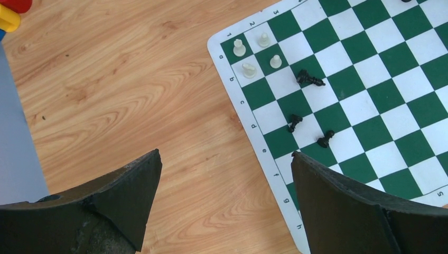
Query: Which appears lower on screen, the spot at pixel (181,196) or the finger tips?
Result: the spot at pixel (181,196)
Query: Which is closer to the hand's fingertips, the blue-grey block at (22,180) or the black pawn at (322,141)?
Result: black pawn
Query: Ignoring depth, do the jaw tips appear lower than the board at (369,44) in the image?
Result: yes
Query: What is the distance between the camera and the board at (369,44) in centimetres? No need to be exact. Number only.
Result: 30
